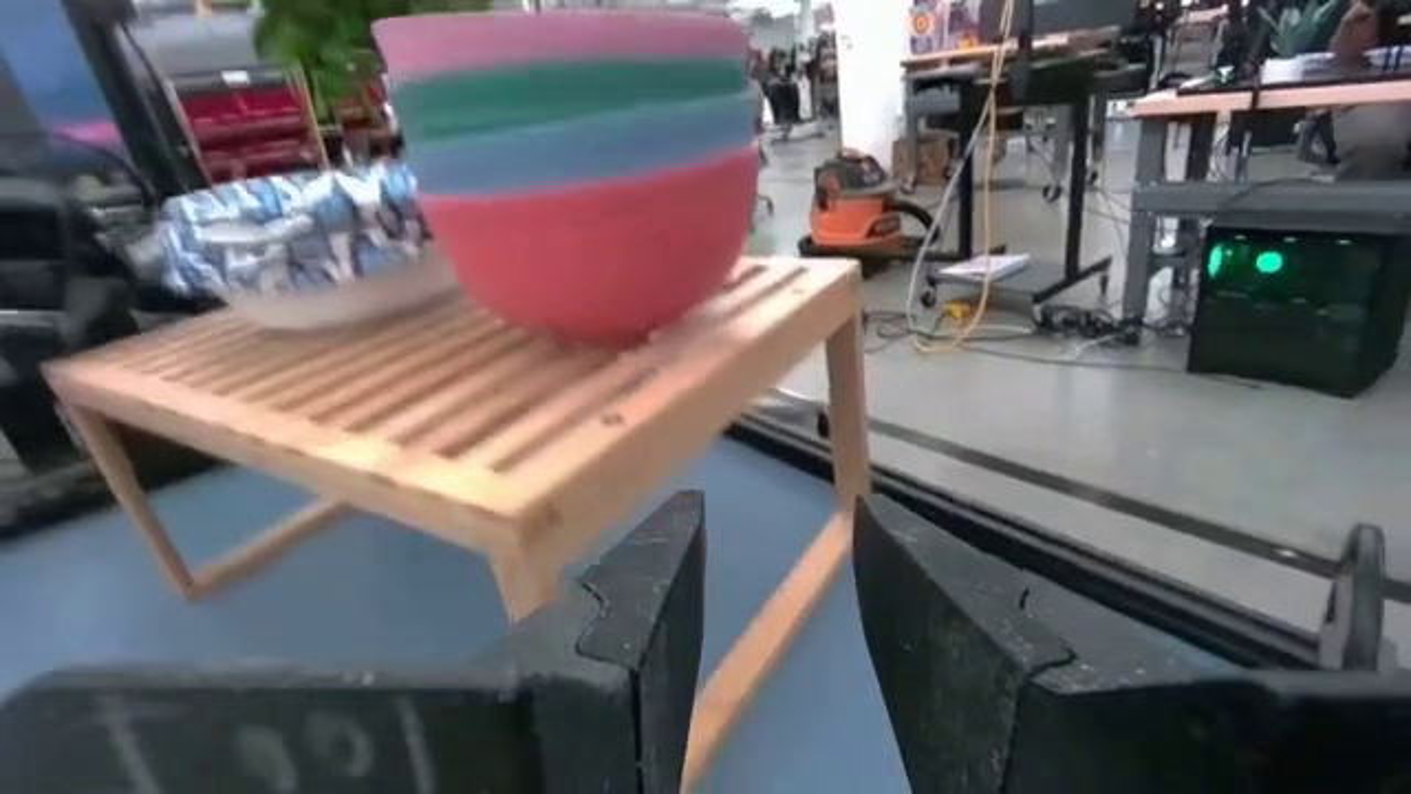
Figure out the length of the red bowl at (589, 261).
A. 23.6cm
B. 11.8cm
B

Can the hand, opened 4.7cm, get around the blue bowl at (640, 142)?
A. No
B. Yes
B

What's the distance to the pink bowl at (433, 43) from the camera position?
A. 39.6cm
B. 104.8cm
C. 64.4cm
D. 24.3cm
D

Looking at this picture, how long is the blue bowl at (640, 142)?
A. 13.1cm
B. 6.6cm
A

